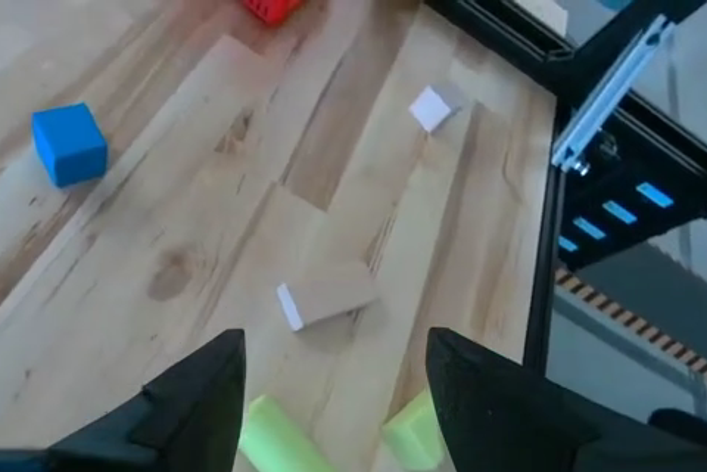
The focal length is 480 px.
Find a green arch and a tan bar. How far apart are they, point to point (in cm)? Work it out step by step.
Green arch: at (414, 432), depth ≈ 26.8 cm
Tan bar: at (324, 297), depth ≈ 29.8 cm
Difference in the image plane ≈ 8.9 cm
Depth difference = 29.8 - 26.8 = 3.0 cm
Distance = √(difference in the image plane² + depth difference²) = √(8.9² + 3.0²) = 9.4 cm
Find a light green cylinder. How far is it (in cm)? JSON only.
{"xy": [285, 456], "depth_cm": 24.2}
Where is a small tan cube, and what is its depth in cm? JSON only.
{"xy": [429, 106], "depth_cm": 40.6}
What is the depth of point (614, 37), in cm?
46.4
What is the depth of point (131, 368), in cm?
25.2
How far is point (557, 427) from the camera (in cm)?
6.2
